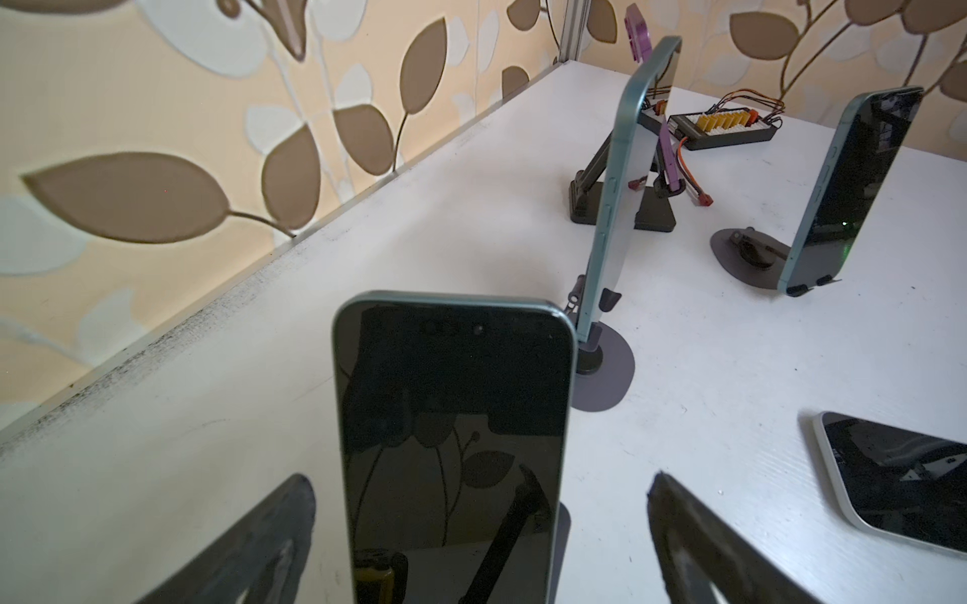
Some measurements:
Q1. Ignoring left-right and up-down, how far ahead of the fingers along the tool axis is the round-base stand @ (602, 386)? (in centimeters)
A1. 14.6 cm

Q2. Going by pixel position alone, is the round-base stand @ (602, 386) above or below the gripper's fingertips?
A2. above

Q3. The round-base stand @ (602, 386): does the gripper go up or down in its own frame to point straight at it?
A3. down

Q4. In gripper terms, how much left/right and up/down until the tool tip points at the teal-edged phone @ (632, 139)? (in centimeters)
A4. right 5.7 cm, then up 8.2 cm

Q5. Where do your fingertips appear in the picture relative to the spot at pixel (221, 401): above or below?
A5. below

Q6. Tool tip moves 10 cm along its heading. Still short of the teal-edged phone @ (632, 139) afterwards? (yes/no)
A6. no

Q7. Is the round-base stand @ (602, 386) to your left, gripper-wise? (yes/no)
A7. no

